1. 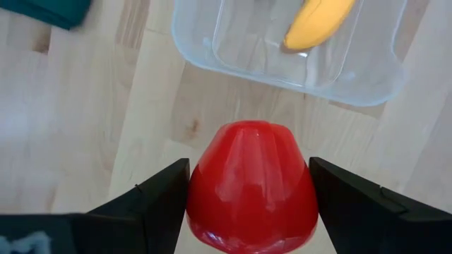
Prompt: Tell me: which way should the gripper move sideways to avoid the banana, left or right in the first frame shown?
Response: left

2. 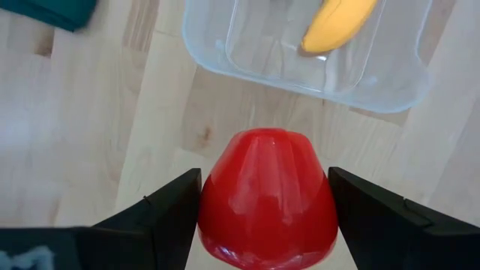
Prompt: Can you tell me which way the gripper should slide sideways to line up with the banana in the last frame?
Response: right

